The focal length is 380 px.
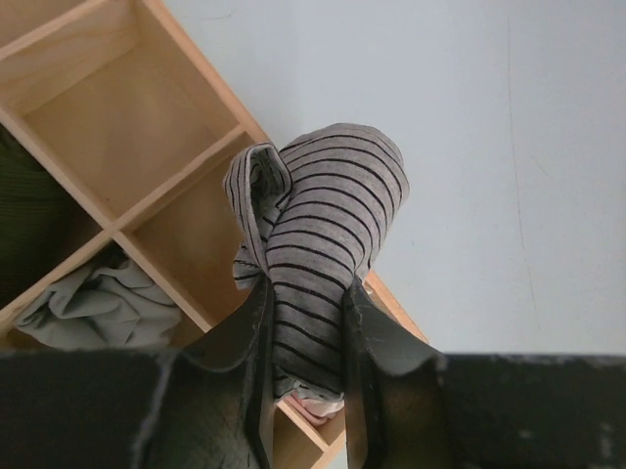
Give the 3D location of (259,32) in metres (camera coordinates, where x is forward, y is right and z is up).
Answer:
(0.225, -0.034, 0.122)

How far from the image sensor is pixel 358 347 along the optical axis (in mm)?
85

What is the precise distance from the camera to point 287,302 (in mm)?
119

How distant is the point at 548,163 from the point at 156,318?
324mm

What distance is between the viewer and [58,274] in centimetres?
15.8

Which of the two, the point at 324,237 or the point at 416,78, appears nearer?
the point at 324,237

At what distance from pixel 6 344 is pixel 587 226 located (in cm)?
42.5

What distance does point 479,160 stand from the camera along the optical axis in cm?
29.5

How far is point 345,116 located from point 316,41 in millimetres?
49

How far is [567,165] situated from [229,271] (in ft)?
0.994

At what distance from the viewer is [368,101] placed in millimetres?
257

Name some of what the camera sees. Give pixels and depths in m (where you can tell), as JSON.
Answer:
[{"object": "dark garment", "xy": [20, 225], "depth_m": 0.177}, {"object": "wooden box", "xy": [127, 127]}, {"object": "underwear", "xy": [323, 215], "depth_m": 0.129}, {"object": "green-grey garment", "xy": [98, 303], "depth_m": 0.169}]

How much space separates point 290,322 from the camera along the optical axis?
11.7 centimetres

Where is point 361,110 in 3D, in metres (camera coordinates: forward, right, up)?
(0.255, 0.030, 0.085)

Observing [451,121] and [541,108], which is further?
[541,108]

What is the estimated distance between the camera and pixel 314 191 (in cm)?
13.7

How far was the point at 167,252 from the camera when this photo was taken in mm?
218

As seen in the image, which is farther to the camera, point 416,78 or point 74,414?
point 416,78
